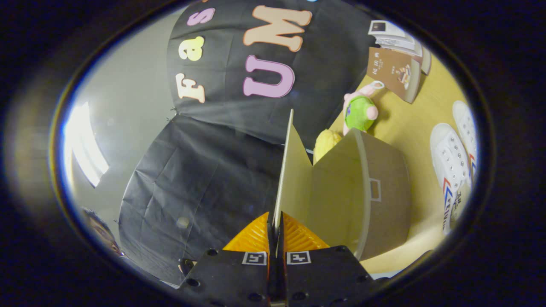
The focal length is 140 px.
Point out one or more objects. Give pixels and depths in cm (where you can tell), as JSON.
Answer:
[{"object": "yellow plush", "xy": [326, 143], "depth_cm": 57.2}, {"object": "cardboard storage box", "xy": [375, 191], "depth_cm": 15.8}, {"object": "storage box lid", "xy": [289, 170]}, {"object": "yellow table", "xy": [409, 127]}]

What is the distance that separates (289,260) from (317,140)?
667mm

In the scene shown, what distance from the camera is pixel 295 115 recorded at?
35.03 inches

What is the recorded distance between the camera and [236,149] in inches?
39.87

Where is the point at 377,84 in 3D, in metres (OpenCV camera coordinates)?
(0.325, -0.274, 0.297)

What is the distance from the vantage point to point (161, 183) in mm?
751

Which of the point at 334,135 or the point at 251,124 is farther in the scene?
the point at 251,124

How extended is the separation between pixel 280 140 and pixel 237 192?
56.8 centimetres

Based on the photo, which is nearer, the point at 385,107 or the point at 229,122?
the point at 385,107

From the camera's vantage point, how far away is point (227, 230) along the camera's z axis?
0.688 meters

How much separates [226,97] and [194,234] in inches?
42.51

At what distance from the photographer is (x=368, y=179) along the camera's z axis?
168mm

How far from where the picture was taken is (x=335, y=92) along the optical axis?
2.185ft

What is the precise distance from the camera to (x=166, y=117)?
45.21 inches

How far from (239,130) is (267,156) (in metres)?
0.369

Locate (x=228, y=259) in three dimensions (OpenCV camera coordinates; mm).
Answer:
(-29, 69, 59)

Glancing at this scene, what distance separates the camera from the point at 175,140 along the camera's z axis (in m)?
0.982

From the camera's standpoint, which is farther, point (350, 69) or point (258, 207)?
point (258, 207)
